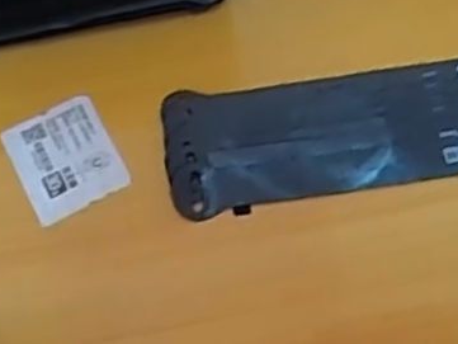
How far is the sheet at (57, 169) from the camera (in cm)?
43.1
